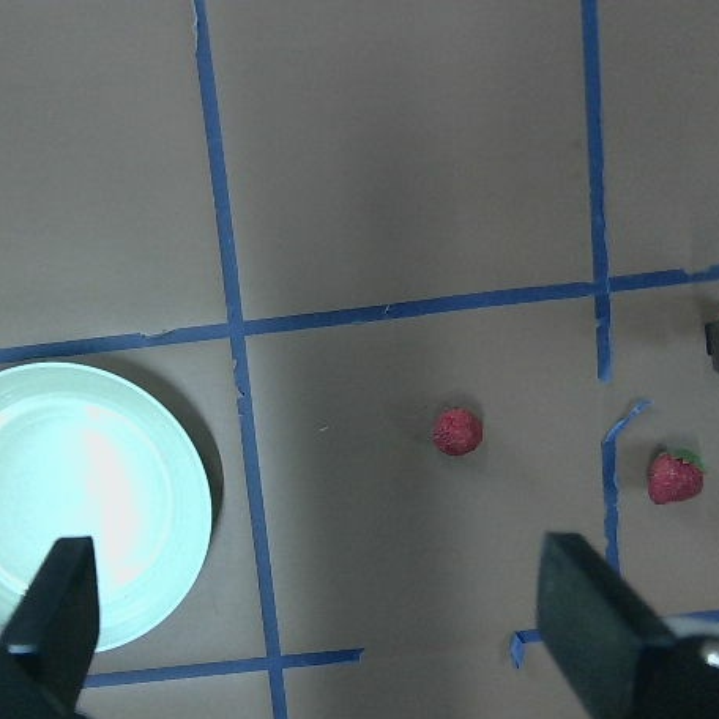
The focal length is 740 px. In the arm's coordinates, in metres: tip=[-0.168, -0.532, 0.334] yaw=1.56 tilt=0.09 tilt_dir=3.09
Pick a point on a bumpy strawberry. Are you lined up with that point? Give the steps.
Bumpy strawberry: pixel (677, 472)
Going straight down, the gripper lands at: (291, 375)
Error right in the image ≈ 0.245 m
Error up in the image ≈ -0.063 m
Image right, in the arm's axes = (cos(yaw), sin(yaw)) = (cos(1.56), sin(1.56)) = (0.011, 1.000)
Image up, in the arm's axes = (-sin(yaw), cos(yaw)) = (-1.000, 0.011)
Move = error right * image right + error up * image up = 0.245 * (0.011, 1.000) + (-0.063) * (-1.000, 0.011) = (0.066, 0.244) m
Target = tip + move = (-0.168, -0.532) + (0.066, 0.244) = (-0.102, -0.288) m
Distance to move = sqrt(0.066^2 + 0.244^2) = 0.253 m
Lined up (within 0.02 m)? 0.253 >= 0.02, so no
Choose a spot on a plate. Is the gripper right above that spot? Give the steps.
Plate: pixel (49, 450)
Going straight down, the gripper lands at: (291, 375)
Error right in the image ≈ -0.162 m
Error up in the image ≈ -0.048 m
Image right, in the arm's axes = (cos(yaw), sin(yaw)) = (cos(1.56), sin(1.56)) = (0.011, 1.000)
Image up, in the arm's axes = (-sin(yaw), cos(yaw)) = (-1.000, 0.011)
Move = error right * image right + error up * image up = -0.162 * (0.011, 1.000) + (-0.048) * (-1.000, 0.011) = (0.046, -0.163) m
Target = tip + move = (-0.168, -0.532) + (0.046, -0.163) = (-0.122, -0.695) m
Distance to move = sqrt(0.046^2 + (-0.163)^2) = 0.169 m
Lined up (within 0.02 m)? 0.169 >= 0.02, so no
